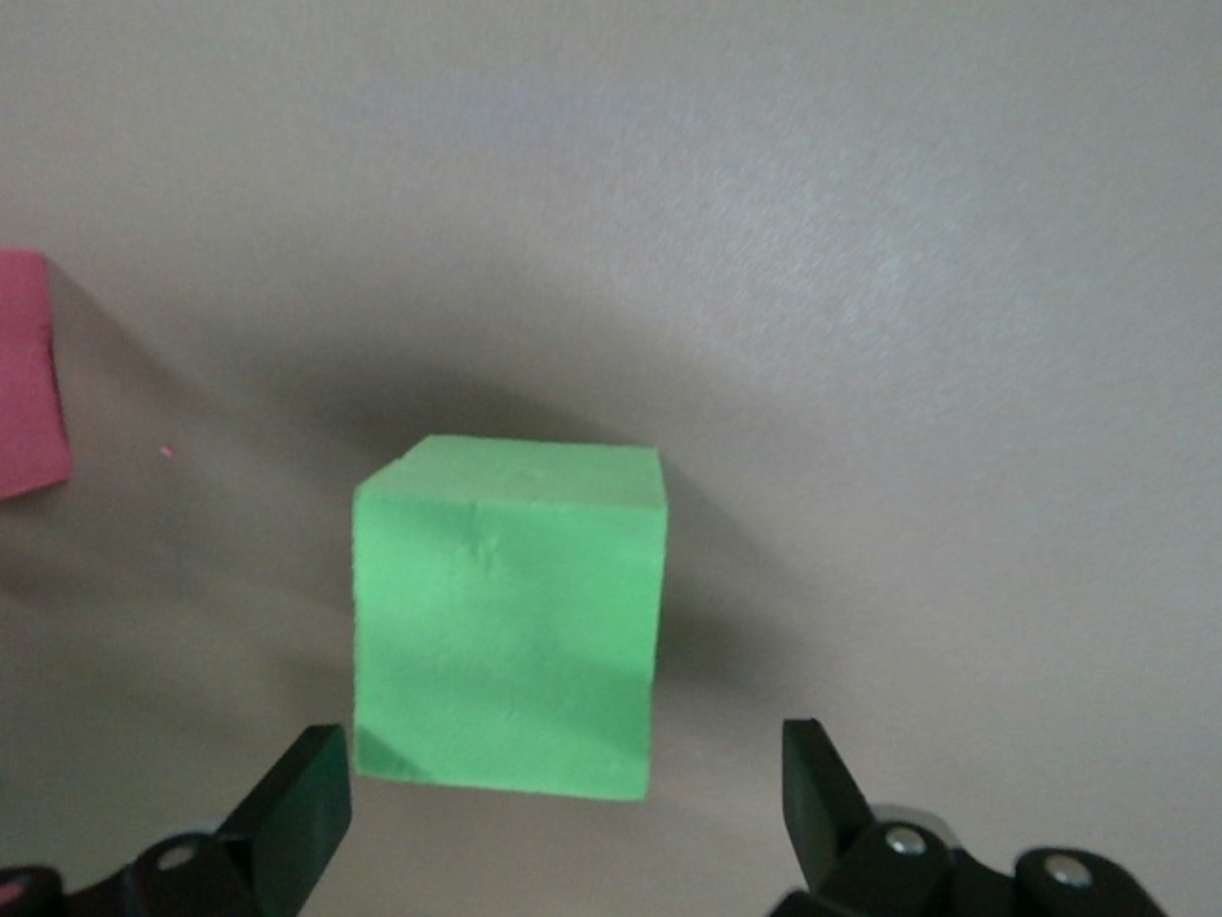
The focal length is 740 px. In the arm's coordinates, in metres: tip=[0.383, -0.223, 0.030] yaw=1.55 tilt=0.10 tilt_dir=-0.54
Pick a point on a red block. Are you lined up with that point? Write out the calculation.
Red block: at (35, 459)
Spot straight below the gripper: (567, 730)
Gap right in the image ≈ -0.136 m
Gap up in the image ≈ 0.057 m
Image right, in the arm's axes = (cos(yaw), sin(yaw)) = (cos(1.55), sin(1.55)) = (0.021, 1.000)
Image up, in the arm's axes = (-sin(yaw), cos(yaw)) = (-1.000, 0.021)
Move = gap right × image right + gap up × image up = -0.136 × (0.021, 1.000) + 0.057 × (-1.000, 0.021) = (-0.060, -0.135) m
Goal = tip + move = (0.383, -0.223) + (-0.060, -0.135) = (0.323, -0.358) m
Distance to move = √((-0.060)² + (-0.135)²) = 0.148 m
Lined up (within 0.02 m)? 0.148 ≥ 0.02, so no
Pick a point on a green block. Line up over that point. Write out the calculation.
Green block: at (506, 554)
Spot straight below the gripper: (567, 730)
Gap right in the image ≈ -0.006 m
Gap up in the image ≈ 0.050 m
Image right, in the arm's axes = (cos(yaw), sin(yaw)) = (cos(1.55), sin(1.55)) = (0.021, 1.000)
Image up, in the arm's axes = (-sin(yaw), cos(yaw)) = (-1.000, 0.021)
Move = gap right × image right + gap up × image up = -0.006 × (0.021, 1.000) + 0.050 × (-1.000, 0.021) = (-0.050, -0.005) m
Goal = tip + move = (0.383, -0.223) + (-0.050, -0.005) = (0.333, -0.228) m
Distance to move = √((-0.050)² + (-0.005)²) = 0.050 m
Lined up before moving (within 0.02 m)? 0.050 ≥ 0.02, so no
